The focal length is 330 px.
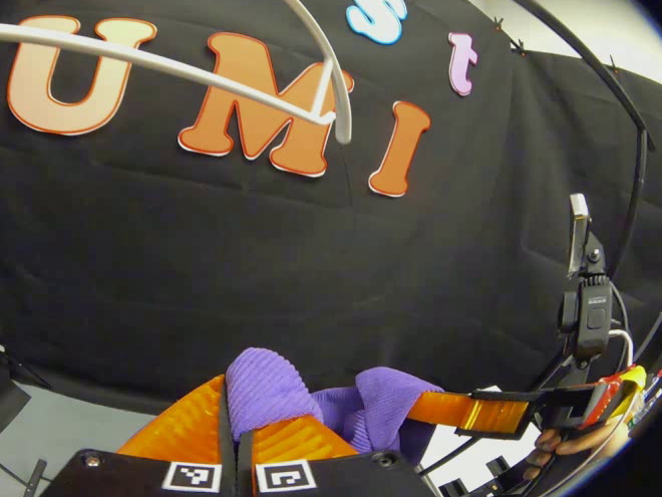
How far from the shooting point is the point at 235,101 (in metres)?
0.594

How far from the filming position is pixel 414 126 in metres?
0.793

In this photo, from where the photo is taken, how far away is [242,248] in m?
0.772

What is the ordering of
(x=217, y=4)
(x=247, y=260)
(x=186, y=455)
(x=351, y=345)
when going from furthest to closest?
(x=351, y=345) > (x=247, y=260) > (x=217, y=4) > (x=186, y=455)

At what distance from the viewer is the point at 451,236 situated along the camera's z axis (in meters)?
1.025

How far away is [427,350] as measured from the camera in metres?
1.324

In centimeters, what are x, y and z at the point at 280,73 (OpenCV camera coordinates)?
(-8.6, -42.9, 59.8)

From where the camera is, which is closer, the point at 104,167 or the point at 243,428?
the point at 243,428

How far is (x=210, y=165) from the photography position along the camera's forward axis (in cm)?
64.4

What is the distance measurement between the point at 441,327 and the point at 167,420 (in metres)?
1.324

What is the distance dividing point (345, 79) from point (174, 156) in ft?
1.474

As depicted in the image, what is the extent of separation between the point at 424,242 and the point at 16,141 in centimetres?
115.9

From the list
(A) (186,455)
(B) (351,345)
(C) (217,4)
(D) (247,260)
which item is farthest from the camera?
(B) (351,345)

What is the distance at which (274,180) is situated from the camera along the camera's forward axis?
28.29 inches

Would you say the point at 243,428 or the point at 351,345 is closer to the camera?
the point at 243,428

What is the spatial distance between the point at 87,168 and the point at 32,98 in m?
0.238

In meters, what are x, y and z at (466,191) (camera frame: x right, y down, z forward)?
(0.452, -0.194, 0.963)

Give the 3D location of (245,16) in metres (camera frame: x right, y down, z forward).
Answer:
(-0.139, -0.560, 0.498)

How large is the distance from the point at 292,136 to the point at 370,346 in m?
0.886

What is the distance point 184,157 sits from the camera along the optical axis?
2.006 ft

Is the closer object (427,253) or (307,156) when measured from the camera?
(307,156)

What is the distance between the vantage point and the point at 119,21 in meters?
0.379

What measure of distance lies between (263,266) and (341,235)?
8.99 inches
